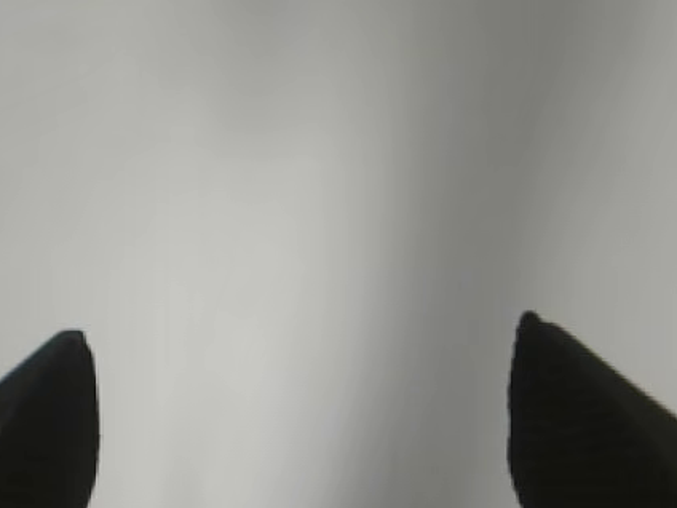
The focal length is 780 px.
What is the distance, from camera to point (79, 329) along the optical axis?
0.803ft

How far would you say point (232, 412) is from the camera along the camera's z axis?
254 mm

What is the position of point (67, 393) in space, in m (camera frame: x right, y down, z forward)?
(-0.036, 0.019, 0.105)

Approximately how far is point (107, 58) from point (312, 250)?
0.083m

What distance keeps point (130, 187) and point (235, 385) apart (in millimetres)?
71

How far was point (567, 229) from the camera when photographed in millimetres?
242

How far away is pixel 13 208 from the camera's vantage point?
0.234 m

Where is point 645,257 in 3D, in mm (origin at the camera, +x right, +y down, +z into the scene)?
(94, 1, 245)

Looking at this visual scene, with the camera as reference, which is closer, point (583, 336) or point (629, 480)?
point (629, 480)

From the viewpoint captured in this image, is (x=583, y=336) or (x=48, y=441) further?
(x=583, y=336)

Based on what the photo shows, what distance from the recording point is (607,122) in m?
0.233

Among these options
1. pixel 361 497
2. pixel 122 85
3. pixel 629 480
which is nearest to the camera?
pixel 629 480

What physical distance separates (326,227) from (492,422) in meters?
0.084

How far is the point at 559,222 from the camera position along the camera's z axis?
0.241m

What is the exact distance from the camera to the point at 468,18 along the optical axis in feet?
0.737

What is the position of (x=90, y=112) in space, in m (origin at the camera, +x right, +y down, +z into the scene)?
(-0.073, -0.042, 0.227)

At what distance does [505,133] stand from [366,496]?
126 millimetres

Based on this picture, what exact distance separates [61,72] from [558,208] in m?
0.153

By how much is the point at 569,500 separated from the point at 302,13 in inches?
6.37

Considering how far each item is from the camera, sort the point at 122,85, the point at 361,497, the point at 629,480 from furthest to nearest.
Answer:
the point at 361,497
the point at 122,85
the point at 629,480

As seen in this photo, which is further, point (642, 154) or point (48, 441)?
point (642, 154)

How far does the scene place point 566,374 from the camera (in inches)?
4.00

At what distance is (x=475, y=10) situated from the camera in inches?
8.82
